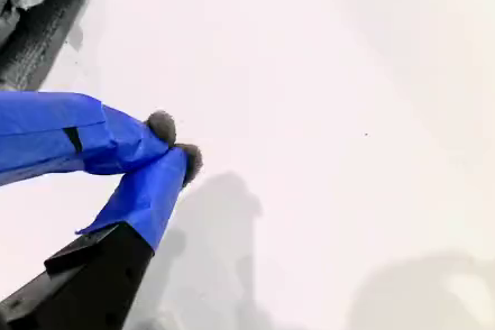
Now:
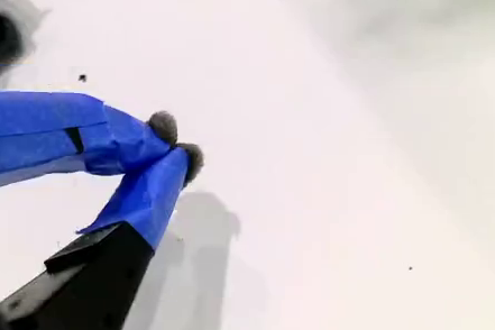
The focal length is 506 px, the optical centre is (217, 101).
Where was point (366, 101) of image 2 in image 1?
out of view
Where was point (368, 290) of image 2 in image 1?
[337, 152]
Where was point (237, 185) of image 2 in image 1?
[227, 72]
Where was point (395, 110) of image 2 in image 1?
out of view
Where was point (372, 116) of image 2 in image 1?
[345, 4]
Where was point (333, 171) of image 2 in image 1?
[310, 56]
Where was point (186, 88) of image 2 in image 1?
out of view
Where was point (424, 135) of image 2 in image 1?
[390, 20]
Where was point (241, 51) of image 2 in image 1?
out of view
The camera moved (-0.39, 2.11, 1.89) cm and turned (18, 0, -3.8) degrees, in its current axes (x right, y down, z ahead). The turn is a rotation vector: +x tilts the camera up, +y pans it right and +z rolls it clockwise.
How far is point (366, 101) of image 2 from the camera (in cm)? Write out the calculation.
Same point in image 1: out of view, so can't triangulate
Depth by eye ≈ 16.5 cm
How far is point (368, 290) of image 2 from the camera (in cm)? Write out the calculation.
Same point in image 1: (337, 152)
Lens distortion: small
With the camera's turn undone = (337, 152) rotated by (-18, 0, 3.8) degrees = (338, 333)
Disparity in y = 333 − 290 = 43 px
Pixels from centre = 333 − 101 = 232 px
Depth = (focal length × move down − pixels from centre × move ahead) / disparity = (506 × 2.11 − 232 × 1.89) / 43 = (1067.66 − 438.48) / 43 = 629.18 / 43 = 14.6 cm
